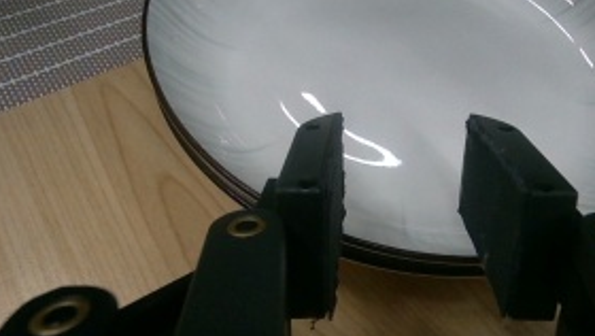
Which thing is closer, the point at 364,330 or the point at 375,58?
the point at 364,330

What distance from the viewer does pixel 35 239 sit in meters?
0.147

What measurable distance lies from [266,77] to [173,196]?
0.051 m

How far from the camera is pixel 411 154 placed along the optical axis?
0.154m

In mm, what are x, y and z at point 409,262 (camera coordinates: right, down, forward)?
(25, 21, 103)

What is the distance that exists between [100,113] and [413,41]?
0.399ft

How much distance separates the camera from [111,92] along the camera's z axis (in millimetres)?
180

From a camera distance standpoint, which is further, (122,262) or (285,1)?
(285,1)

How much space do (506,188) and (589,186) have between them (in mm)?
75

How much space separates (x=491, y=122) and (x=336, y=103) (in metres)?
0.079

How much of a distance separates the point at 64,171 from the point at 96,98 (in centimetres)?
3.1

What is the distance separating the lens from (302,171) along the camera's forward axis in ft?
0.258

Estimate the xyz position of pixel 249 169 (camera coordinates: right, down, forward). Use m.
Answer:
(-0.013, 0.000, 0.132)

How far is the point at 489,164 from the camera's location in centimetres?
8.3

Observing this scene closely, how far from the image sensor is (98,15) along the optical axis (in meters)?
0.203

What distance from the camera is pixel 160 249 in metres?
0.145

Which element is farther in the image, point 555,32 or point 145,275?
point 555,32

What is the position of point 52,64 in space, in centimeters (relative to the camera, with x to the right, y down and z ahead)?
(-9.3, -4.0, 18.7)

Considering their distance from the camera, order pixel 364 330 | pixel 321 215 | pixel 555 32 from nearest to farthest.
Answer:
pixel 321 215 < pixel 364 330 < pixel 555 32

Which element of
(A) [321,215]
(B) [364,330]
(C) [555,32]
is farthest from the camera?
(C) [555,32]

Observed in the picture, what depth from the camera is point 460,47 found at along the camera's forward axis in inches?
7.12

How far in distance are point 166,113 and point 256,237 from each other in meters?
0.065

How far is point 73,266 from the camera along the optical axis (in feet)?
0.468
